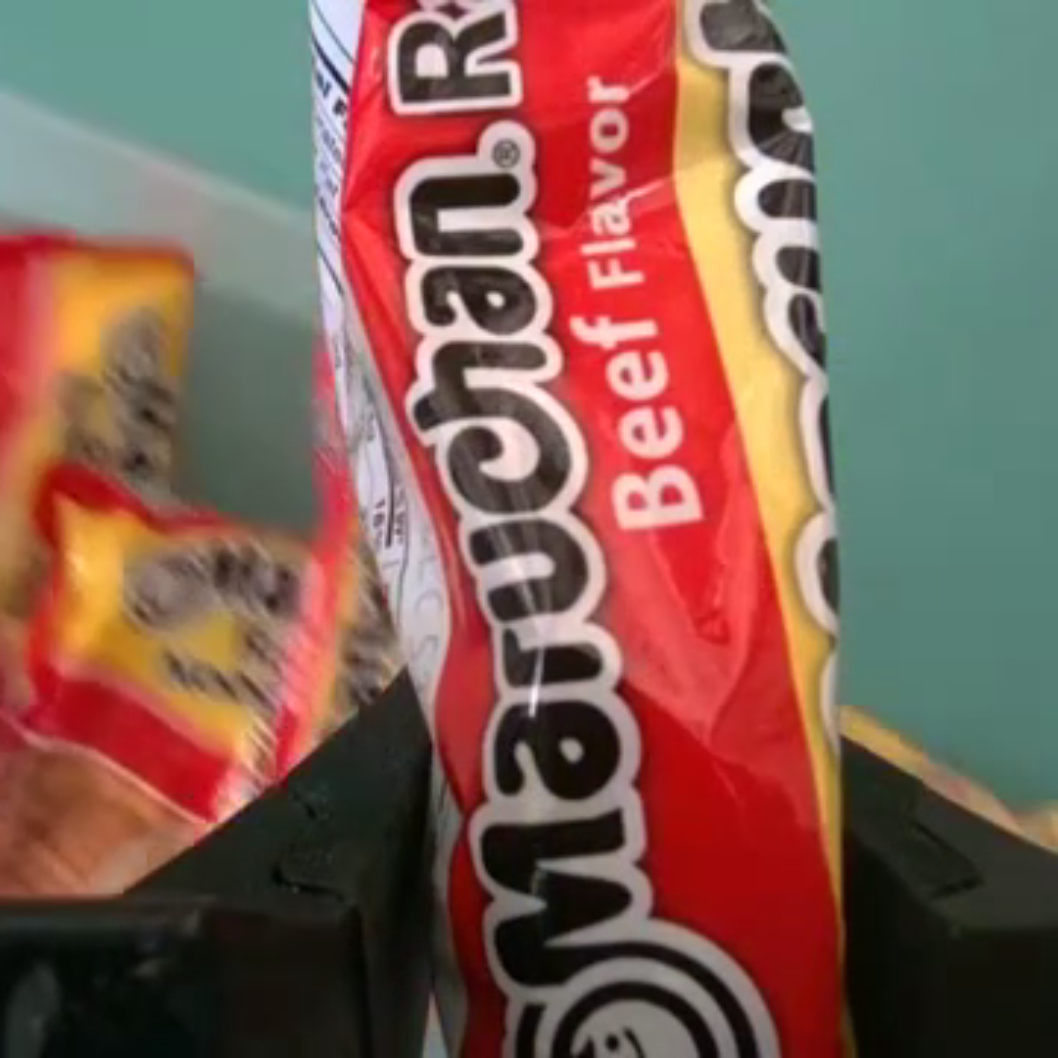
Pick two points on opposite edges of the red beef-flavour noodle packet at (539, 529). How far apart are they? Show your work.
Physical size ≈ 3.5 cm
Endpoints: (375, 533), (836, 522)
Apparent size = √((836 − 375)² + (533 − 522)²) = 461 px
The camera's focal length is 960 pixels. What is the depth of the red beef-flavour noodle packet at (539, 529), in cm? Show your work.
Depth = focal length × physical size / apparent size = 960 × 3.5 / 461 = 7.3 cm
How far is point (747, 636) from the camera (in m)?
0.066
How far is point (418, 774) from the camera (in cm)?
7.7
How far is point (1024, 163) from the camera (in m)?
0.320
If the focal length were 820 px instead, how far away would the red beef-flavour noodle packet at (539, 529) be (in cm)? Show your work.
Depth = focal length × physical size / apparent size = 820 × 3.5 / 461 = 6.2 cm
